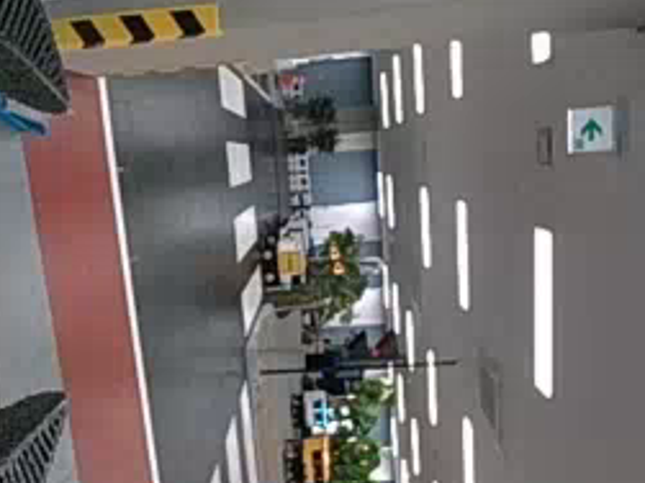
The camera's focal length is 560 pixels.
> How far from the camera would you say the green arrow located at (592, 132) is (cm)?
296.1 cm
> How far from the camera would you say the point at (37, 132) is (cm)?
201.3 cm
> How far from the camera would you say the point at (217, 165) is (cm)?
597.1 cm
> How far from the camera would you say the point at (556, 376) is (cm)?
405.5 cm
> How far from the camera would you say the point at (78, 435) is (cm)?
232.1 cm
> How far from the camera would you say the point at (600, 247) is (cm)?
329.6 cm
